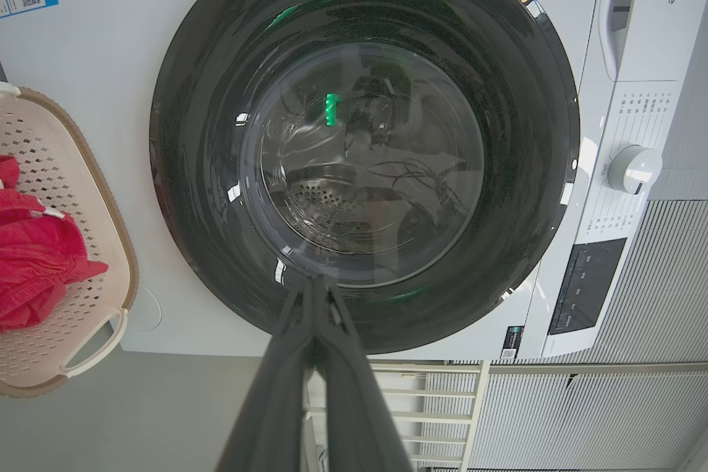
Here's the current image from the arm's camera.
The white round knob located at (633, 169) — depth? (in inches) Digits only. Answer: 12.9
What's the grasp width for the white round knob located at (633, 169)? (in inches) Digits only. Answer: 1.7
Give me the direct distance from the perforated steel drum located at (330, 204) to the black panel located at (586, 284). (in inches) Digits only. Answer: 13.4
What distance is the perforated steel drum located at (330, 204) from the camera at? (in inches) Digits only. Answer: 16.5
